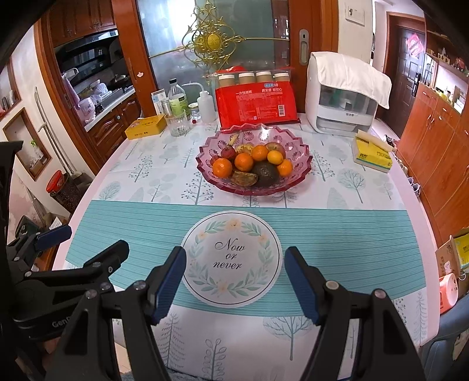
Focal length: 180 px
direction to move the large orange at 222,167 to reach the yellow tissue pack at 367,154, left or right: right
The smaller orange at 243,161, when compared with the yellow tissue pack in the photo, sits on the left.
